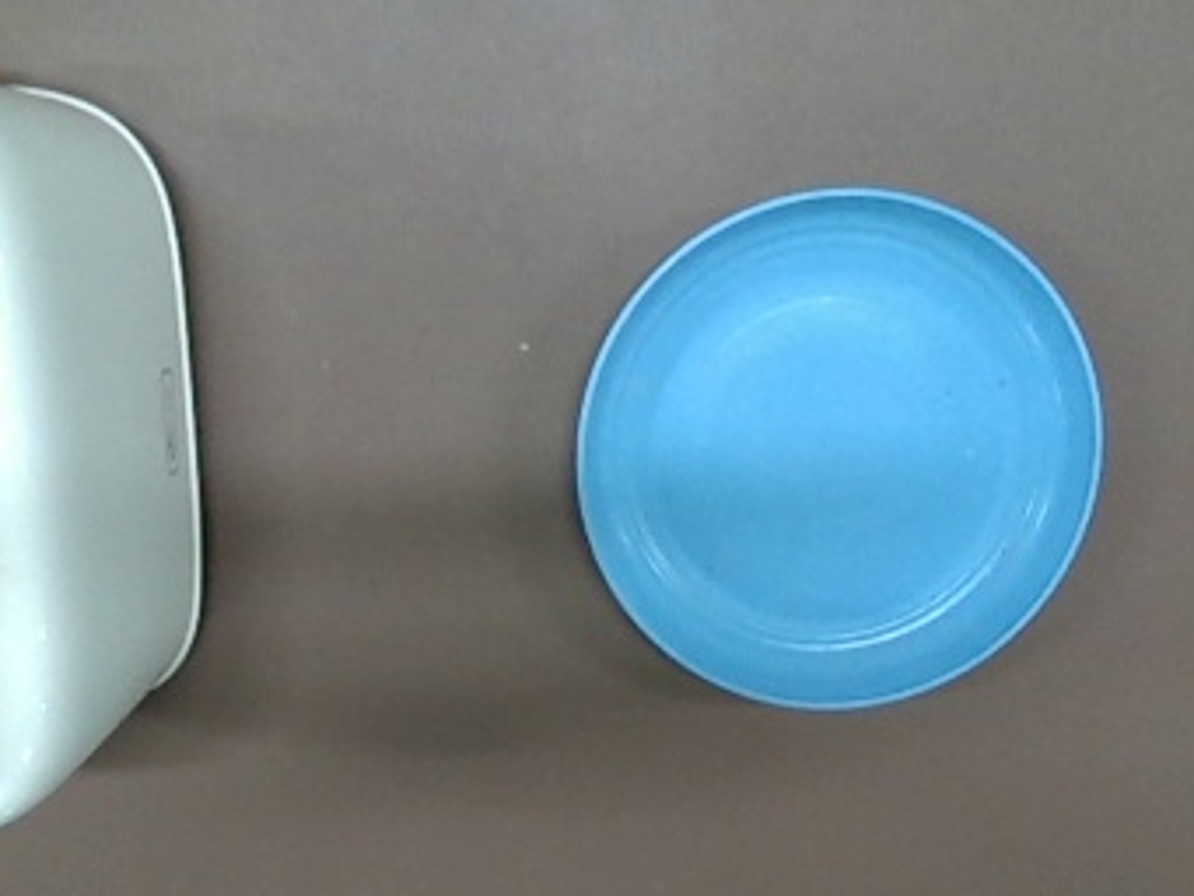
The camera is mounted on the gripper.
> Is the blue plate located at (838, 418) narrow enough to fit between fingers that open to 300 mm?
Yep.
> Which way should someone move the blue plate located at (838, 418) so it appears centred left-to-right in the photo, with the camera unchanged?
Left.
